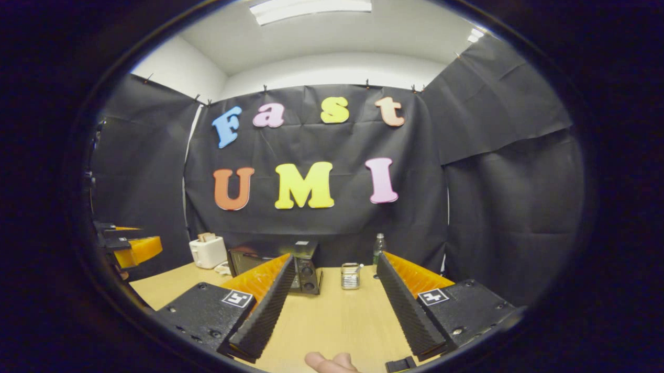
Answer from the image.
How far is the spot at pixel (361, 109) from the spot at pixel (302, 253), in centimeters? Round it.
107 centimeters
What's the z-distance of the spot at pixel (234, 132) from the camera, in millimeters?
1008 millimeters
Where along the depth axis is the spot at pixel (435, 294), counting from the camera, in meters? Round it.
0.06 meters
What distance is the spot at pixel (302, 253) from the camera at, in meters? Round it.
0.55 meters
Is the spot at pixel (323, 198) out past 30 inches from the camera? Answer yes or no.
yes
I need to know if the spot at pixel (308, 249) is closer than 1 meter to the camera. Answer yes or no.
yes
